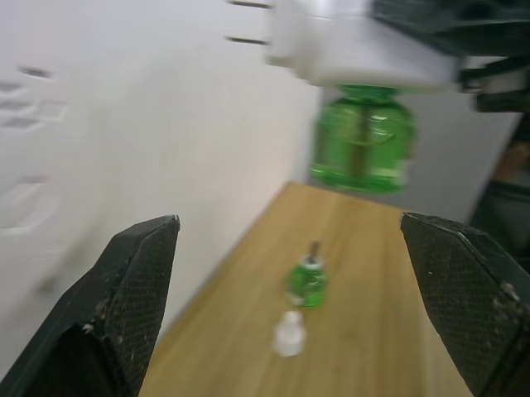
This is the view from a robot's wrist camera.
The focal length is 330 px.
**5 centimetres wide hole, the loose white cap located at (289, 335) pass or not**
Yes

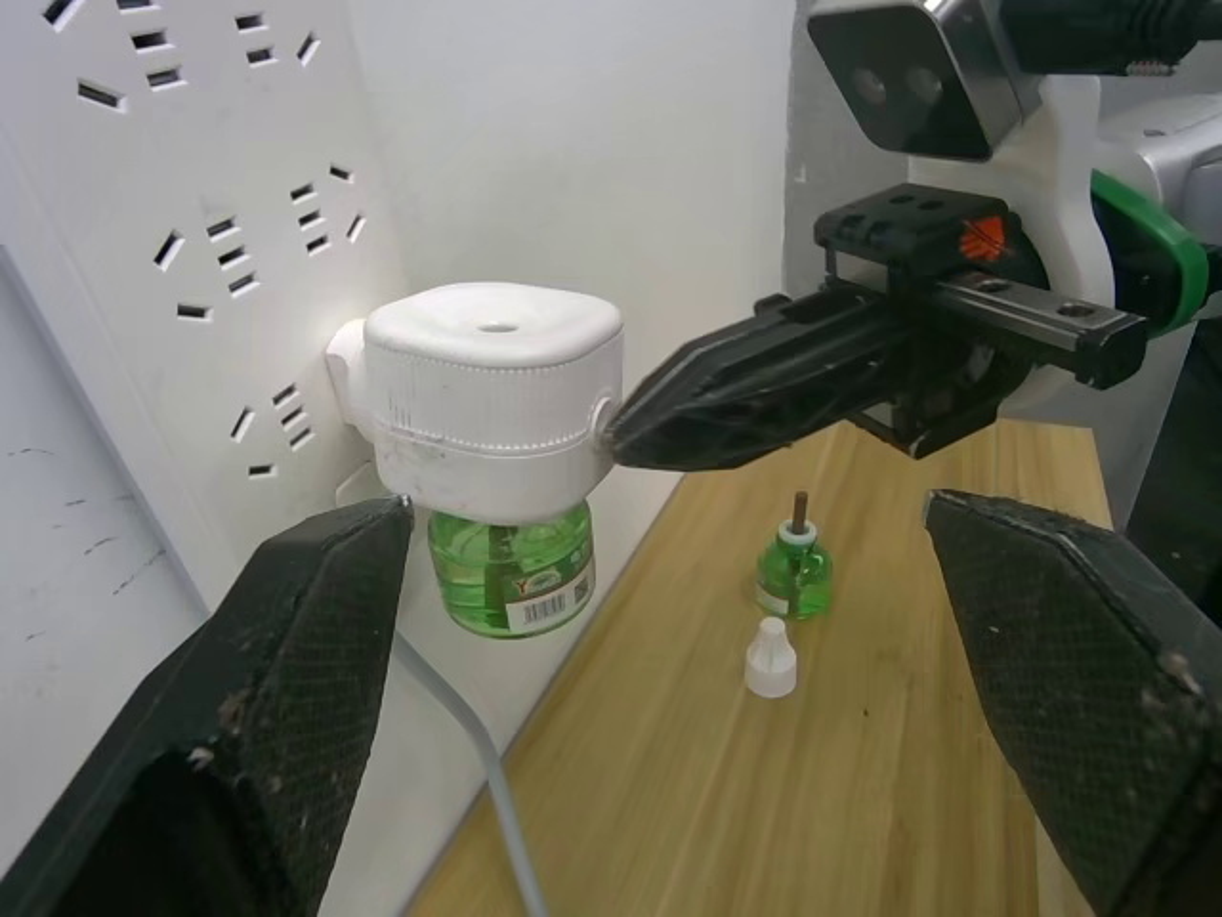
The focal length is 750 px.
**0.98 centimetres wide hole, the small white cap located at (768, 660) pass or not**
No

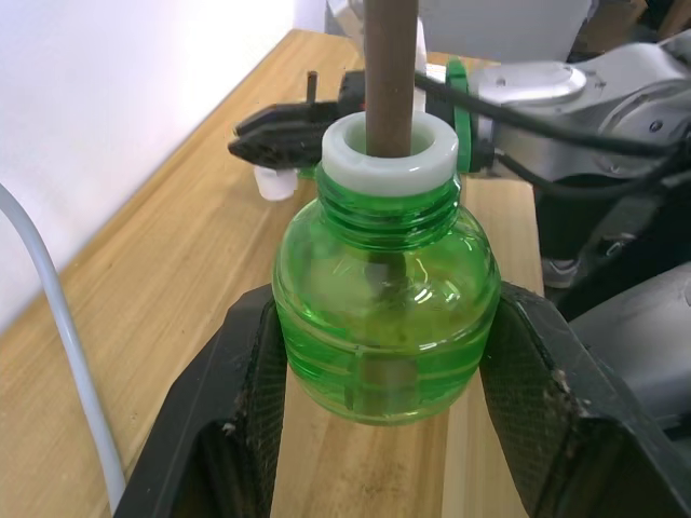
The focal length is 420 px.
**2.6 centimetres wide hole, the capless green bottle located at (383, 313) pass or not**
No

